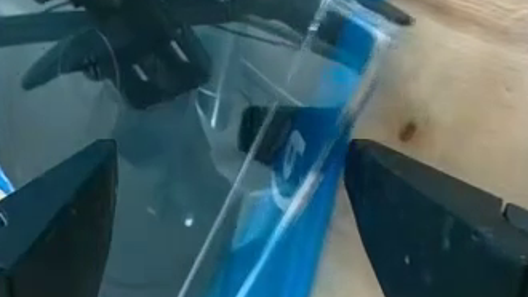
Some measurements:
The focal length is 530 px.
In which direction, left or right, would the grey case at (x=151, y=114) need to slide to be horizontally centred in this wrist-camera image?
right
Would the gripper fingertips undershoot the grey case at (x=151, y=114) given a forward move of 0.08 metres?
no
